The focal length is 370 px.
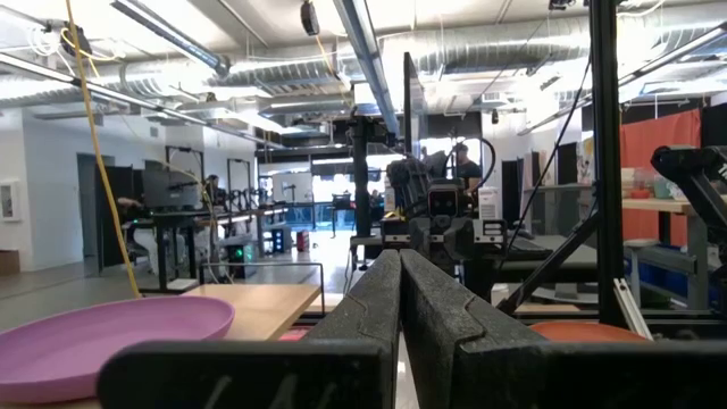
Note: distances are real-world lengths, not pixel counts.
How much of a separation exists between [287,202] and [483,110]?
2981 millimetres

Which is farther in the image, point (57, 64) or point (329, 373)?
point (57, 64)

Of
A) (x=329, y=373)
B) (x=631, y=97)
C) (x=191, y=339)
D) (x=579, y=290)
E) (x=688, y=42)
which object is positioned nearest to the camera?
(x=329, y=373)

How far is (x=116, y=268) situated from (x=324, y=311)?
5.088 meters

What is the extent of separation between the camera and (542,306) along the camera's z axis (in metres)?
0.849

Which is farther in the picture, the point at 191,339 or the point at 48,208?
the point at 48,208

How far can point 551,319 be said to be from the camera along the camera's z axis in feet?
2.495

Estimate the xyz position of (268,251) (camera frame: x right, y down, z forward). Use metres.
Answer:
(-1.252, 0.555, 4.714)

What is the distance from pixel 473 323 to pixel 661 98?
6.036 m

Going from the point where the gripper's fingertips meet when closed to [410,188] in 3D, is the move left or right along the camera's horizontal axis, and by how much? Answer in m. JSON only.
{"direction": "right", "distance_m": 0.086}

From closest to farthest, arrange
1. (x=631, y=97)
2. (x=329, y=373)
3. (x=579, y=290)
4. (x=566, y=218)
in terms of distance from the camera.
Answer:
(x=329, y=373) → (x=579, y=290) → (x=566, y=218) → (x=631, y=97)

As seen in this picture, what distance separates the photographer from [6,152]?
4798 millimetres

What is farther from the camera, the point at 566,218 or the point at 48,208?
the point at 48,208

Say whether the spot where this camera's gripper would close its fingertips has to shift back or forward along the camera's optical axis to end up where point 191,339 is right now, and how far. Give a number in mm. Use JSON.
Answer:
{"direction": "forward", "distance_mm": 272}

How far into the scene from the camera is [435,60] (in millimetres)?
3874

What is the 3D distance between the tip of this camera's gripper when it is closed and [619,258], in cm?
76.6

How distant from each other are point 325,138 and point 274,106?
827 mm

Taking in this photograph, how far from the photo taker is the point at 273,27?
385.1 cm

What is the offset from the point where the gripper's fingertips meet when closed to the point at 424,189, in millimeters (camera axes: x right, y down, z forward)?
(112, -59, 667)

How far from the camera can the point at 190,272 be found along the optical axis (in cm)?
378.5

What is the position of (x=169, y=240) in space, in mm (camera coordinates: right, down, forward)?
(-1964, 319, 3656)

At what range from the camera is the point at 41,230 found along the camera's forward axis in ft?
16.029

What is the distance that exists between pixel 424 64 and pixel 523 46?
1.005 m

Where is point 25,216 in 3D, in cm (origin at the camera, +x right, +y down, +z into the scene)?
(-449.4, 10.7, 479.9)

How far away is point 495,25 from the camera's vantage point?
3.691m

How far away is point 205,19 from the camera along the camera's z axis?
3.644 m

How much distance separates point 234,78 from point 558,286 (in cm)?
430.3
